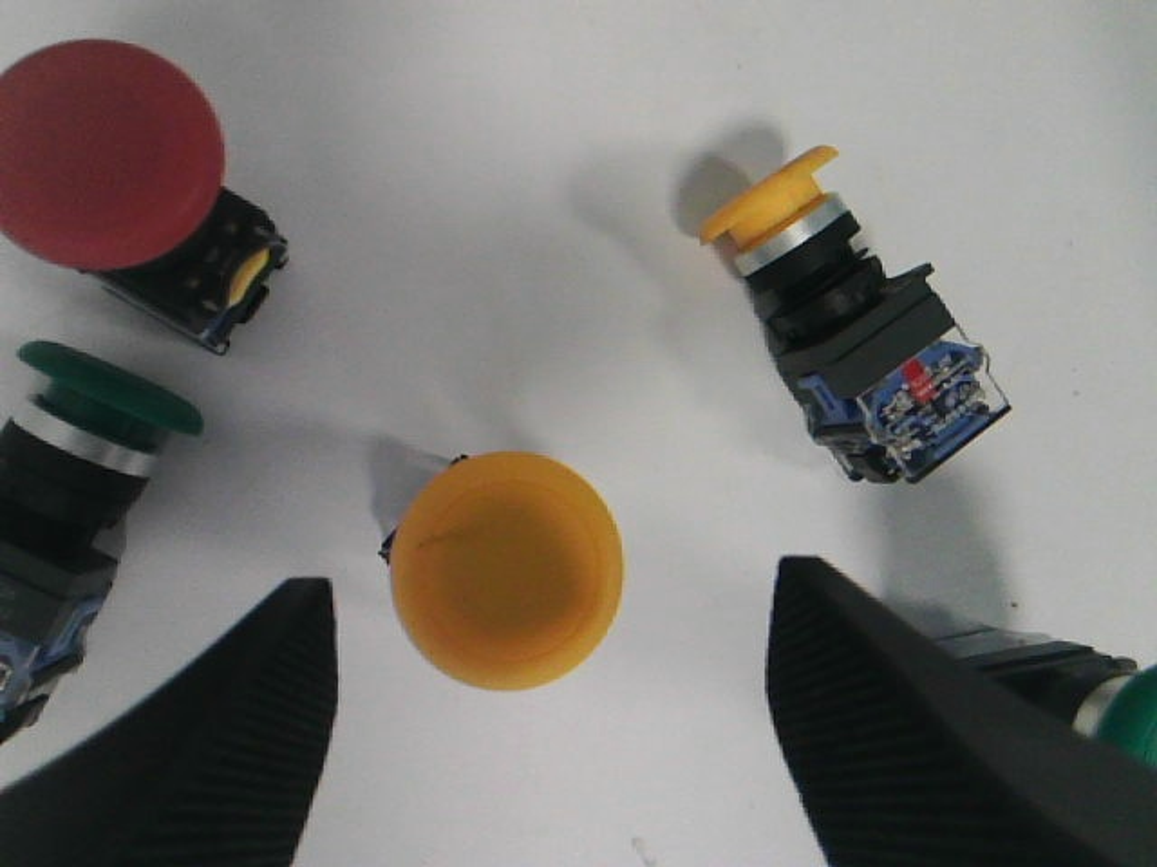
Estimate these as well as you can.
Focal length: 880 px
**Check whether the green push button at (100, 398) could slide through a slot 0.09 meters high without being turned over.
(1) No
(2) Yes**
2

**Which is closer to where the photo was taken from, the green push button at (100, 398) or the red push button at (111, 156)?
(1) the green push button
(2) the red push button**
2

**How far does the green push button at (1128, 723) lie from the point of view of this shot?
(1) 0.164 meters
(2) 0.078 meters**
1

